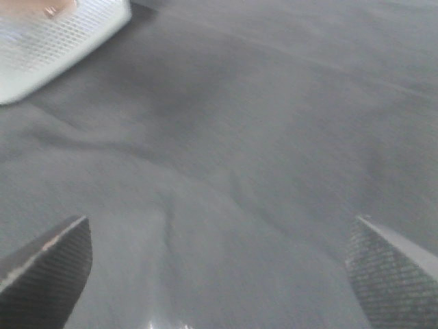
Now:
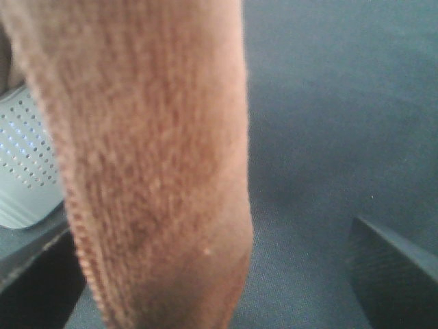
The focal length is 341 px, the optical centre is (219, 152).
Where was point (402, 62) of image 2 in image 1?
[286, 30]
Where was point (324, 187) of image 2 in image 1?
[218, 96]
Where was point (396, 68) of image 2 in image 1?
[281, 34]
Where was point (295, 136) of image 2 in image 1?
[206, 67]
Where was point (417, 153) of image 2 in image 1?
[280, 81]
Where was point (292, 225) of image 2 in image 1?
[193, 114]
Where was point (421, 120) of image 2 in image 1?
[289, 64]
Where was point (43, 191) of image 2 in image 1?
[19, 74]
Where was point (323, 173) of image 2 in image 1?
[219, 88]
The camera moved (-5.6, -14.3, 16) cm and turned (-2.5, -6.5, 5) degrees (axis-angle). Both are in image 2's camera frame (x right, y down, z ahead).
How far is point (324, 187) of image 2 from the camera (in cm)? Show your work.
In image 1: (218, 96)
Lens distortion: small
With the camera's turn undone = (218, 96) rotated by (2.5, 6.5, -5) degrees = (251, 79)
Parallax in y = 79 - 187 = -108 px
Pixels from centre = 79 - 152 = -73 px
Depth = (focal length * move down - pixels from centre * move ahead) / parallax = (341 * (-14.3) - (-73) * 16) / (-108) = (-4876.3 - (-1168)) / (-108) = -3708.3 / (-108) = 34.3 cm
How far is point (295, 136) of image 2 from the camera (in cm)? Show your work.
In image 1: (206, 67)
Lens distortion: small
With the camera's turn undone = (206, 67) rotated by (2.5, 6.5, -5) degrees = (237, 51)
Parallax in y = 51 - 136 = -85 px
Pixels from centre = 51 - 152 = -101 px
Depth = (focal length * move down - pixels from centre * move ahead) / parallax = (341 * (-14.3) - (-101) * 16) / (-85) = (-4876.3 - (-1616)) / (-85) = -3260.3 / (-85) = 38.4 cm
